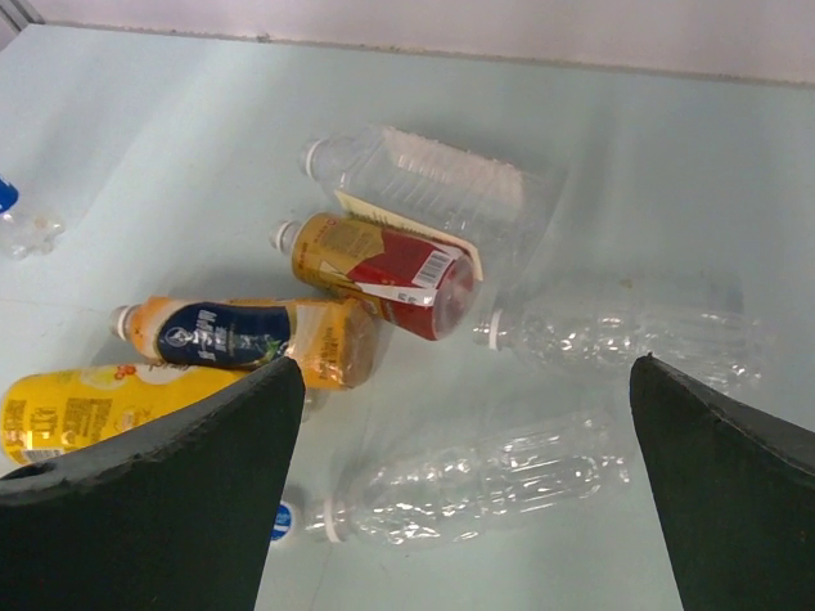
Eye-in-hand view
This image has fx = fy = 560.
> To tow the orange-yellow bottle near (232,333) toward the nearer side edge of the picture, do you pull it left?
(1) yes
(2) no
1
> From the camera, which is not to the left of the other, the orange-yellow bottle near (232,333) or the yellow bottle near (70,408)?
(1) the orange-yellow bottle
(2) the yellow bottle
1
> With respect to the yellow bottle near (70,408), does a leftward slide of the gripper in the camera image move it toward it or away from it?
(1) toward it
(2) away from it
1
